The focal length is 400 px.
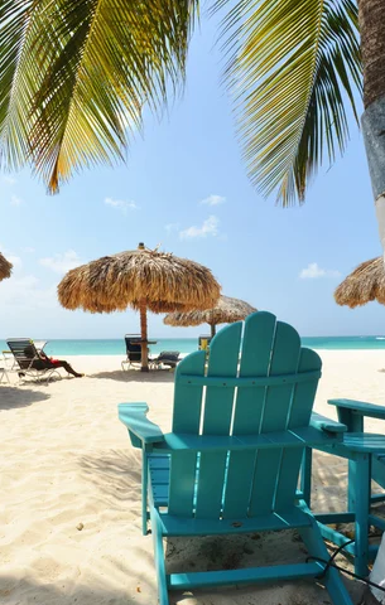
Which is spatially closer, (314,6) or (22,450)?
(314,6)

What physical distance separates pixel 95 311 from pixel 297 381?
895 cm

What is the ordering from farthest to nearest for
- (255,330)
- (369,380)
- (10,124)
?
(369,380) > (10,124) > (255,330)

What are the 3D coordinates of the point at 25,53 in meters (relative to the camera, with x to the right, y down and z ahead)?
(-1.16, -1.74, 2.75)

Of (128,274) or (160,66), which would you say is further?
(128,274)

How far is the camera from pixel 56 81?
2534 millimetres

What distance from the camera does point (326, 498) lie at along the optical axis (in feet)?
8.45

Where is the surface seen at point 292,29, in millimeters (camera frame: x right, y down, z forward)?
(750, -2054, 2892)

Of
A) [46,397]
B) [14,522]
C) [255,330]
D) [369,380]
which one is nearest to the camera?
[255,330]

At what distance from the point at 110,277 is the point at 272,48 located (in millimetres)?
6681

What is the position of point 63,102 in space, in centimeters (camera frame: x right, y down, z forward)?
(-90, -140, 276)

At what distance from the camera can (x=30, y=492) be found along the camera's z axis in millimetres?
2649

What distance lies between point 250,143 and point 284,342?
229cm

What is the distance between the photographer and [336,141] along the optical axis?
349 centimetres

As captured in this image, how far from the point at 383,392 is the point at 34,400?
224 inches

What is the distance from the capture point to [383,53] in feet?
4.62

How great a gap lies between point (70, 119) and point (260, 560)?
323cm

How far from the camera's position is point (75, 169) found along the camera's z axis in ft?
11.3

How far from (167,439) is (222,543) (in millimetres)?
845

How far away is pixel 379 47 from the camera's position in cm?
142

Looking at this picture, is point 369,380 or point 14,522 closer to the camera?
point 14,522

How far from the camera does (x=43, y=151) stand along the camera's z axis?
291 cm

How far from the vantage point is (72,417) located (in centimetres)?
489
